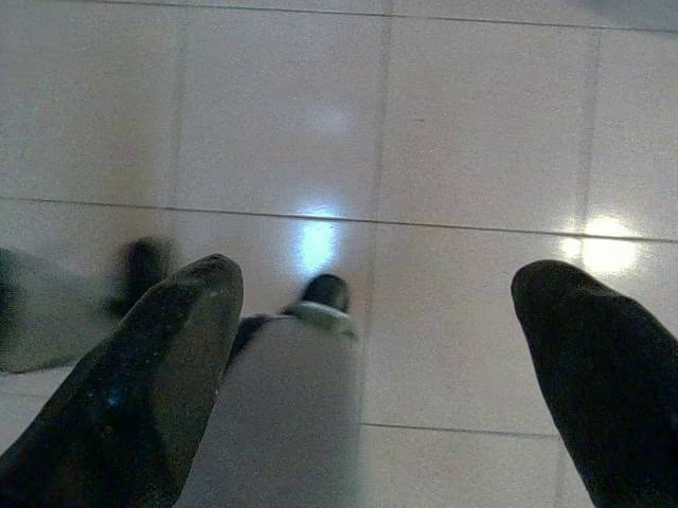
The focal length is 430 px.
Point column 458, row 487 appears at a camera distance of 61 centimetres.
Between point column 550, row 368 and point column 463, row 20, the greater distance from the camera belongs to point column 463, row 20.
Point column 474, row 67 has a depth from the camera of 61 centimetres.
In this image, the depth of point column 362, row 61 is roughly 61 centimetres.
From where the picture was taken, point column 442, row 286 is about 61 centimetres away.
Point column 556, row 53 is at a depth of 61 centimetres.
